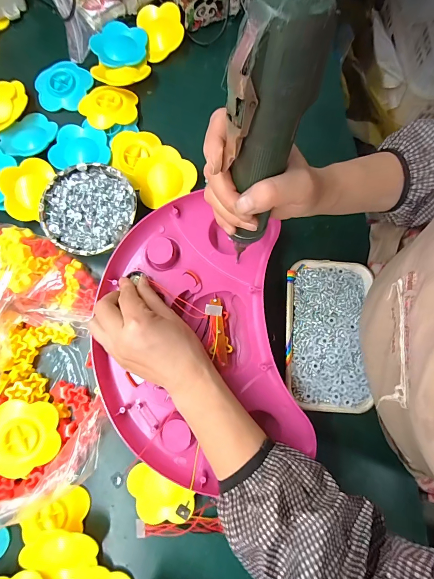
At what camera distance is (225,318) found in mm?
379

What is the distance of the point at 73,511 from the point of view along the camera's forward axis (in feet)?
1.180

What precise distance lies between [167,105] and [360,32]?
0.933 m

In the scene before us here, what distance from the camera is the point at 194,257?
1.253 feet

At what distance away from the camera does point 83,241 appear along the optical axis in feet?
1.268

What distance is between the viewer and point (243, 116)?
187mm

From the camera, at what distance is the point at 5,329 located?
0.367 metres

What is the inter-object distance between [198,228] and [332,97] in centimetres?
71.3

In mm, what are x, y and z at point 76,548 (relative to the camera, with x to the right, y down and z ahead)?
(-154, 285, 346)

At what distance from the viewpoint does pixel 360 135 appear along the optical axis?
0.939 meters

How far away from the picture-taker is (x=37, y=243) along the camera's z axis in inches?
14.82

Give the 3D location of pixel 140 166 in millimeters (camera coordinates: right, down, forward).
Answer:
(-102, -163, 418)

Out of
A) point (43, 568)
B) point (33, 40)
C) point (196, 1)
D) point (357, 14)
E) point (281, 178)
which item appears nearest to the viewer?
point (281, 178)

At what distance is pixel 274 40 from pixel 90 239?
302mm

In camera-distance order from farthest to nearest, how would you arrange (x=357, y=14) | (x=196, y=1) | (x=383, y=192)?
(x=357, y=14) → (x=196, y=1) → (x=383, y=192)

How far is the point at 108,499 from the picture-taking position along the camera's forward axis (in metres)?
0.370

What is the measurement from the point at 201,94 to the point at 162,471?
49.0cm

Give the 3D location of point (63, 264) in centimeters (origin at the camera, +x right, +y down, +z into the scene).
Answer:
(-19.1, -3.1, 39.1)

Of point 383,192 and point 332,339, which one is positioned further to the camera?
point 332,339

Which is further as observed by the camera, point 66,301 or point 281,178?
point 66,301

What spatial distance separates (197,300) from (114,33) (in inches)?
16.41

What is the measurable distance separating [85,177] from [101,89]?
14.5 centimetres

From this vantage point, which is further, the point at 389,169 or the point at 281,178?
the point at 389,169
